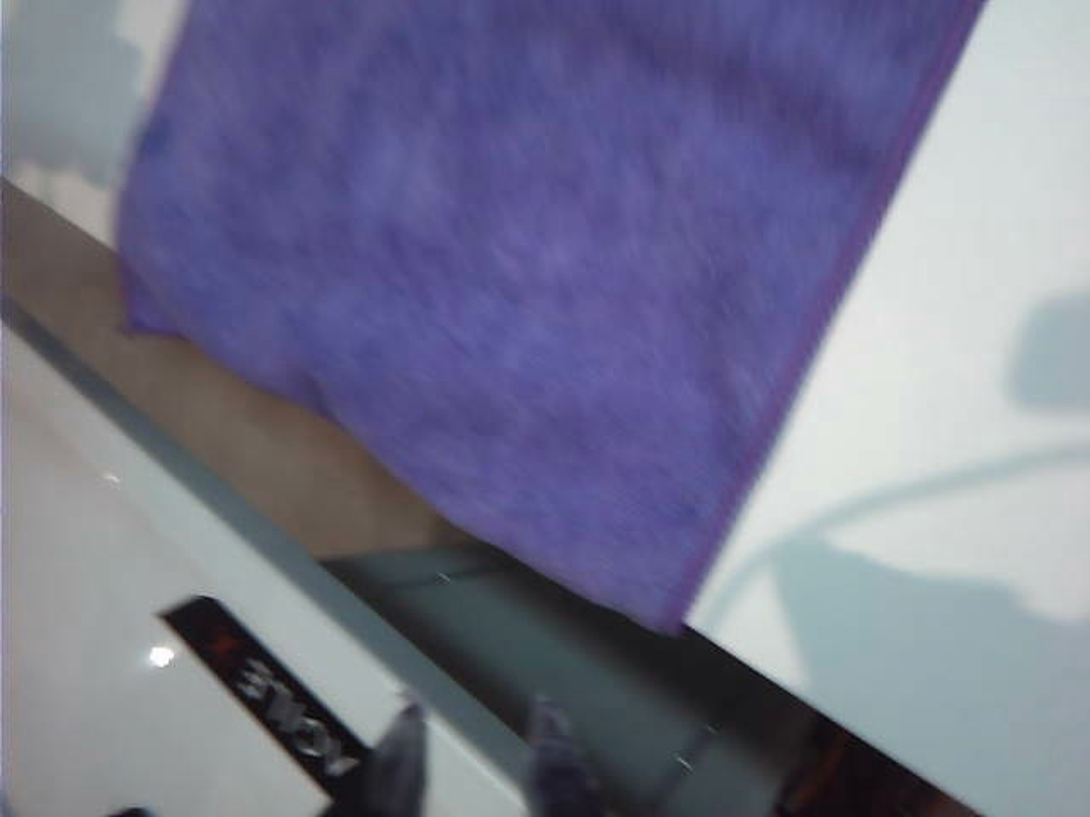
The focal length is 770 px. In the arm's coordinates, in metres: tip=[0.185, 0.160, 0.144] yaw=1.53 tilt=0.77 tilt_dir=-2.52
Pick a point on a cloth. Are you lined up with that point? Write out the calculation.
Cloth: at (530, 256)
Where the gripper would land if it went straight down: (762, 567)
Error right in the picture ≈ -0.071 m
Error up in the picture ≈ 0.087 m
Picture right, in the arm's axes = (cos(yaw), sin(yaw)) = (cos(1.53), sin(1.53)) = (0.041, 0.999)
Picture up, in the arm's axes = (-sin(yaw), cos(yaw)) = (-0.999, 0.041)
Move = error right × picture right + error up × picture up = -0.071 × (0.041, 0.999) + 0.087 × (-0.999, 0.041) = (-0.090, -0.067) m
New position = tip + move = (0.185, 0.160) + (-0.090, -0.067) = (0.095, 0.093) m
Length of the move = √((-0.090)² + (-0.067)²) = 0.112 m
Lined up (within 0.02 m)? 0.112 ≥ 0.02, so no
